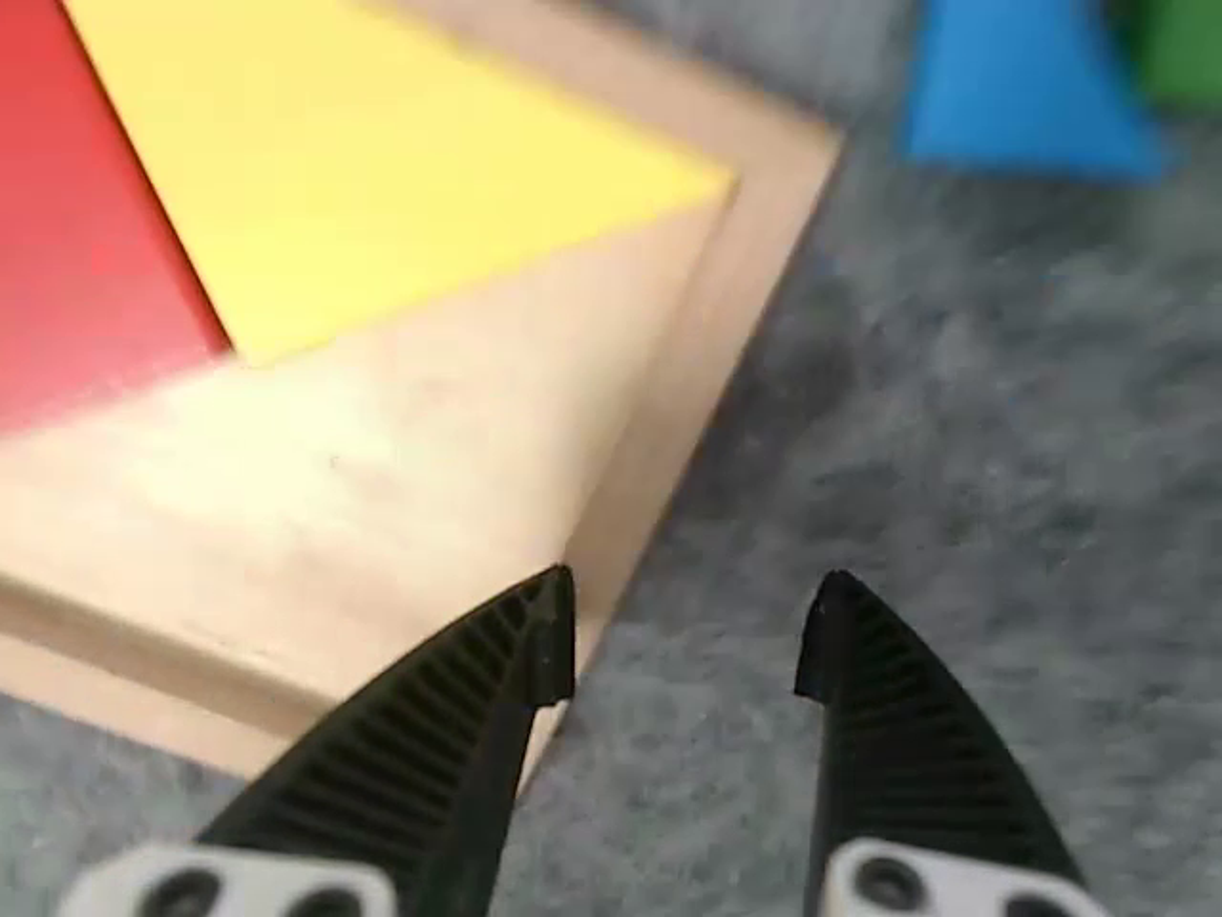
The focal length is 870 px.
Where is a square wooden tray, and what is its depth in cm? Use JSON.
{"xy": [235, 539], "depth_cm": 13.5}
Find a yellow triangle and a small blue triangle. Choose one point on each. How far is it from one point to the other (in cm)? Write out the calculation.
Yellow triangle: pixel (350, 167), depth ≈ 11.9 cm
Small blue triangle: pixel (1024, 90), depth ≈ 11.2 cm
Difference across the image ≈ 8.9 cm
Depth difference = 11.9 - 11.2 = 0.7 cm
Distance = sqrt(difference across the image^2 + depth difference^2) = sqrt(8.9^2 + 0.7^2) = 8.9 cm
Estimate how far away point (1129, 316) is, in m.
0.127
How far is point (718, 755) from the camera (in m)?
0.148
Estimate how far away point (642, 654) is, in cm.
14.3
